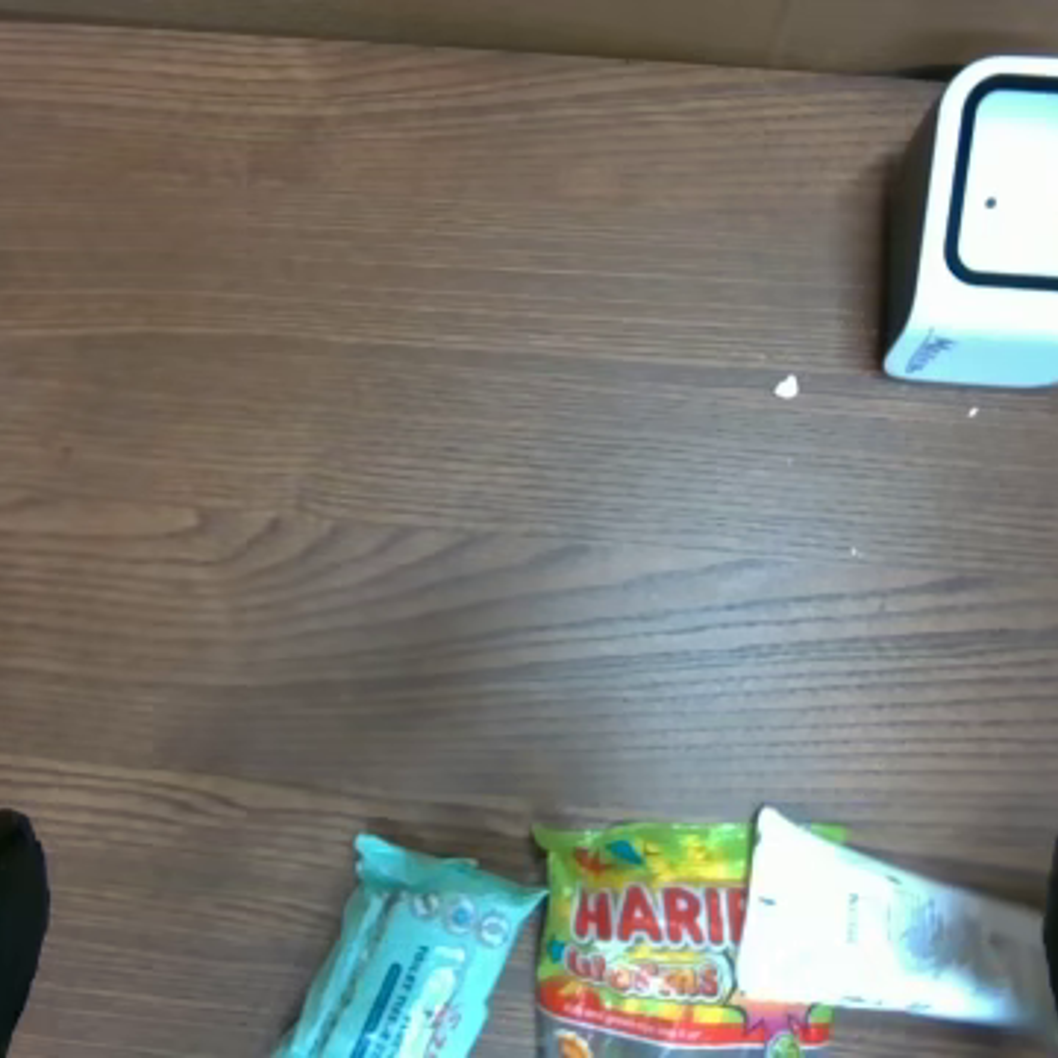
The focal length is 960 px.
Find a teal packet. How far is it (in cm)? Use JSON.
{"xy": [395, 1003], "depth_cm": 38.9}
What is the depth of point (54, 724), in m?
0.445
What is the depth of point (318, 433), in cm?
46.5
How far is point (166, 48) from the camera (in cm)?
50.0
